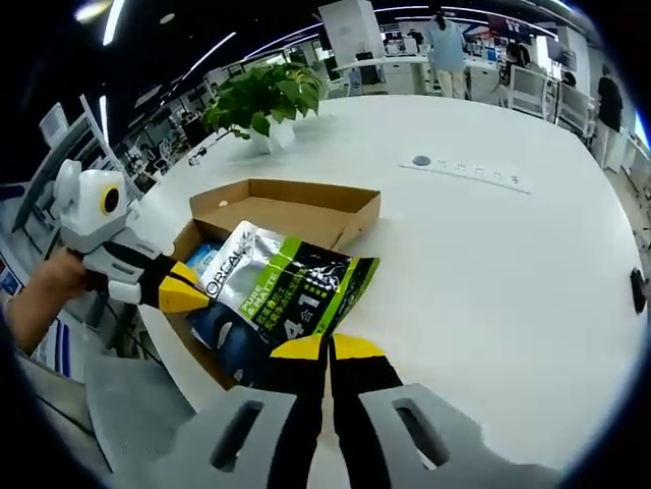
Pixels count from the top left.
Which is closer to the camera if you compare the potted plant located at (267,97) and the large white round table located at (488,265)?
The large white round table is nearer the lens.
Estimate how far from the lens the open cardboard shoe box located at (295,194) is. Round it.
About 38 cm from the camera.
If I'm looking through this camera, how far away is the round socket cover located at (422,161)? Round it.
Roughly 40 cm.
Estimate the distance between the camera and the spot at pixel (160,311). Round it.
34 cm or so.
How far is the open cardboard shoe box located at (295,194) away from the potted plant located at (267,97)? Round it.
Roughly 34 cm in a straight line.
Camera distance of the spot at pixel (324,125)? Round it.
About 68 cm from the camera.
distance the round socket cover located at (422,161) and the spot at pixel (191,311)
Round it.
They're about 46 cm apart.
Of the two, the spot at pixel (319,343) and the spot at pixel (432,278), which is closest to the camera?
Pretty sure it's the spot at pixel (319,343).
